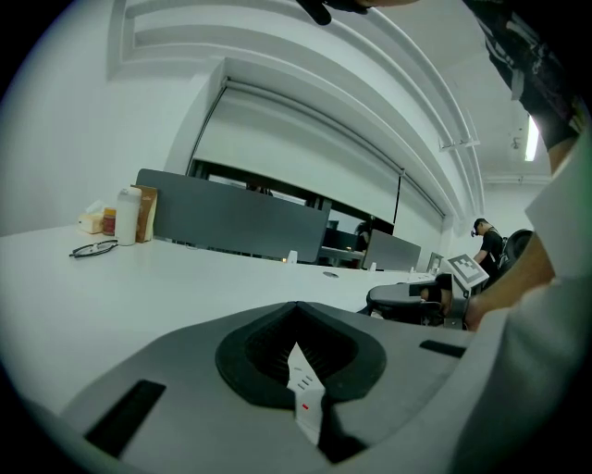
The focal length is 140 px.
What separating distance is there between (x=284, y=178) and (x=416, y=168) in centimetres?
139.3

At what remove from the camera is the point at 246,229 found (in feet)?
1.663

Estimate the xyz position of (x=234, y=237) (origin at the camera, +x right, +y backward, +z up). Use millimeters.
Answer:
(-223, -495, -9)

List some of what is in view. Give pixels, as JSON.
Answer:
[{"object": "white strip", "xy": [307, 405]}, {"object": "person", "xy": [486, 242]}]

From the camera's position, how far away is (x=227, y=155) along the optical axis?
2.276 ft

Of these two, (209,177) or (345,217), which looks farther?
(345,217)

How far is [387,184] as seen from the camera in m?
1.167

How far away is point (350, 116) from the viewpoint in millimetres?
789

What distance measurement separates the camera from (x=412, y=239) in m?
1.441

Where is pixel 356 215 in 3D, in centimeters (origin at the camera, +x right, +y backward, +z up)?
(55.1, -117.9, 17.7)

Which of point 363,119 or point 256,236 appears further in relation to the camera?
point 363,119

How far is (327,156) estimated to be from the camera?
0.914m

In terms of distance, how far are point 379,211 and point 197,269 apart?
136.7 cm

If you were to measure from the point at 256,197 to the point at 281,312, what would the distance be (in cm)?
47.8

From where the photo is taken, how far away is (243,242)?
0.510 meters

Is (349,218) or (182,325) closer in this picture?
(182,325)

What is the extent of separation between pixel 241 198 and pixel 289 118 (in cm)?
74.1

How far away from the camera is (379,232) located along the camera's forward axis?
0.768 metres
